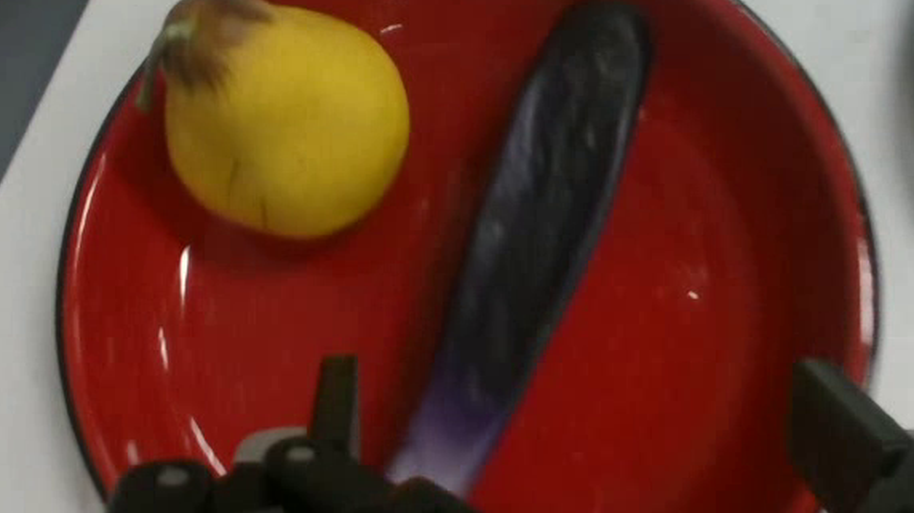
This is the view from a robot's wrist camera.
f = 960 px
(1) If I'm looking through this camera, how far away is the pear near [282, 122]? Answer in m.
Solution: 0.282 m.
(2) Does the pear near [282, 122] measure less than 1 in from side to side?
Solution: No.
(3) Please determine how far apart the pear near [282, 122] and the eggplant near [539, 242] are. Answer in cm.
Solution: Just about 8.7 cm.
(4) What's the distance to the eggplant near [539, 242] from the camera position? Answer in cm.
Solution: About 29.9 cm.
